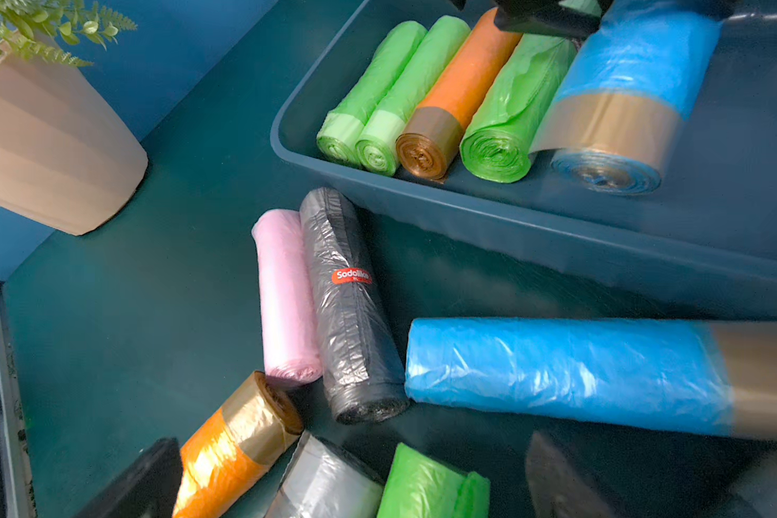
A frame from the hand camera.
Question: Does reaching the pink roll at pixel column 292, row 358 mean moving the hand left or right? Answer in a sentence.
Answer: It's left for the pink roll at pixel column 292, row 358.

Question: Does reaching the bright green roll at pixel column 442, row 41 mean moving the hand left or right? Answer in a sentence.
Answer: It's right for the bright green roll at pixel column 442, row 41.

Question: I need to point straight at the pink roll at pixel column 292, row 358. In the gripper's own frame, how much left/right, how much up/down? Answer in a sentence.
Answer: Aligning the claw with the pink roll at pixel column 292, row 358 in gripper coordinates takes 0.035m to the left and 0.062m down.

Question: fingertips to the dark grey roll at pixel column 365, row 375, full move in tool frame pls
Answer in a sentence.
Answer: In the end effector's own frame, reaching the dark grey roll at pixel column 365, row 375 takes a move of 0.009m to the right, 0.045m down and 0.082m forward.

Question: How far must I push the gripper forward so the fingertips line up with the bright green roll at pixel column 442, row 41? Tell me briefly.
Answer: Close to 0.300m.

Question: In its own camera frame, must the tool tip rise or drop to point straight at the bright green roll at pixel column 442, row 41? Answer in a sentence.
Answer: Go up.

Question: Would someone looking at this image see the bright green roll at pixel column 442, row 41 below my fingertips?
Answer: No.

